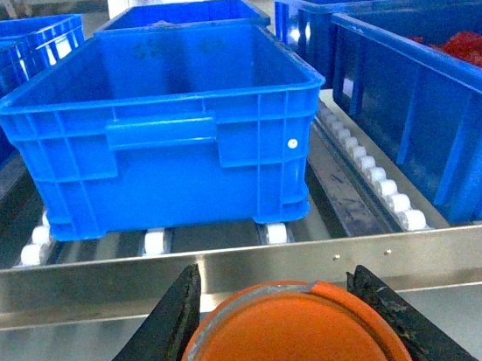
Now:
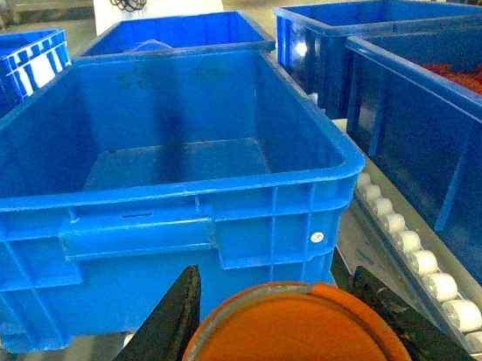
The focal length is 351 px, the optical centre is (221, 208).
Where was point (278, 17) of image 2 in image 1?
[276, 2]
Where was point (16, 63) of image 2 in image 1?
[43, 39]
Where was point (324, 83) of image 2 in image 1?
[314, 56]
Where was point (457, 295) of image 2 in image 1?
[409, 207]
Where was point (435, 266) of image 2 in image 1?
[395, 190]
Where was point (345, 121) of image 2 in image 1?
[332, 90]
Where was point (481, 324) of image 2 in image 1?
[425, 225]
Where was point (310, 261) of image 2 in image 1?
[287, 163]
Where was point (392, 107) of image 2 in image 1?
[366, 68]
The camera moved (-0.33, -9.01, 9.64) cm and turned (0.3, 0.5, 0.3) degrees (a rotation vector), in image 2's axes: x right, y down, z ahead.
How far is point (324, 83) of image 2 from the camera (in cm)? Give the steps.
Match in image 1: (314, 56)
Lens distortion: small
With the camera's turn undone = (314, 56) rotated by (-0.3, -0.5, -0.3) degrees = (310, 58)
Disparity in y = 58 − 83 = -25 px
Pixels from centre = 58 − 208 = -150 px
Depth = (focal length × move down − pixels from centre × move ahead) ÷ disparity = (351 × (-9.01) − (-150) × 9.64) ÷ (-25) = (-3162.51 − (-1446)) ÷ (-25) = -1716.51 ÷ (-25) = 68.7 cm
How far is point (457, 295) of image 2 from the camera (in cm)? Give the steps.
Match in image 1: (409, 207)
Lens distortion: small
With the camera's turn undone = (409, 207) rotated by (-0.3, -0.5, -0.3) degrees = (405, 208)
Disparity in y = 208 − 295 = -87 px
Pixels from centre = 208 − 208 = 0 px
Depth = (focal length × move down − pixels from centre × move ahead) ÷ disparity = (351 × (-9.01) − 0 × 9.64) ÷ (-87) = (-3162.51 − 0) ÷ (-87) = -3162.51 ÷ (-87) = 36.4 cm
